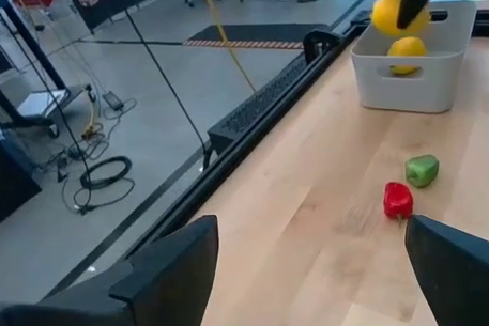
If you were aiming the camera, would you swing it right or left to put the green pepper at pixel <421, 166> dead centre? Format: JSON
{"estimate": "right"}

In a per-half count of items, which half's total, right or left, does the green pepper at pixel <421, 166> not add to? Format: JSON
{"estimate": "left"}

